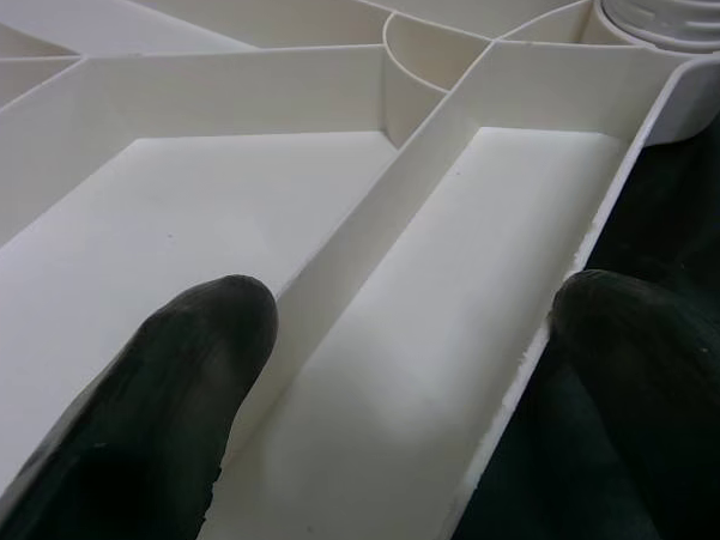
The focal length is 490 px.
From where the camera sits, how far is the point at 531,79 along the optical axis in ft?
0.55

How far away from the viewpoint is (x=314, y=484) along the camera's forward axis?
0.12 meters

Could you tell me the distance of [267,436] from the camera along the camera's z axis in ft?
0.40

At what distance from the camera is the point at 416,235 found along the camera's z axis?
158 millimetres

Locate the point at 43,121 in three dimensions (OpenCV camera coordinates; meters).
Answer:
(-0.120, -0.056, 0.187)

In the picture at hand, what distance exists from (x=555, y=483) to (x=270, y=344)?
66 millimetres

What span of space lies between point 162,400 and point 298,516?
2.57 inches

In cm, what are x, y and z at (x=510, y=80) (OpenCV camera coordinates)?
(5.3, -6.7, 17.1)

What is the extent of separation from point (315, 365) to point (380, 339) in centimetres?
1.9

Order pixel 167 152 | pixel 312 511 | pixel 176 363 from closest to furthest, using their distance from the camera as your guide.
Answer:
pixel 176 363
pixel 312 511
pixel 167 152

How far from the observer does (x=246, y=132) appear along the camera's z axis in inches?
8.31

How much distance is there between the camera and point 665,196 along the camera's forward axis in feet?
0.52

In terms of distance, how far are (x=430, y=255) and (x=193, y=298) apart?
0.285ft

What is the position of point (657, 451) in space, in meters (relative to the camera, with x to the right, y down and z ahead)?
(0.043, 0.027, 0.070)

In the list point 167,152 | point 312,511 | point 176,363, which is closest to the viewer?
point 176,363

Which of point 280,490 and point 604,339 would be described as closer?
point 604,339

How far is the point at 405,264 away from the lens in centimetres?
15.2

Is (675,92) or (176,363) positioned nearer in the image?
(176,363)

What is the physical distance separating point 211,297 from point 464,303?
8.0cm

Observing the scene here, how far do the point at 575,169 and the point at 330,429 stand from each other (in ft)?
0.40

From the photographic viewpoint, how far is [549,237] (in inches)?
6.00

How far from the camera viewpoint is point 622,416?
3.08 inches

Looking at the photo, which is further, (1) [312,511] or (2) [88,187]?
(2) [88,187]
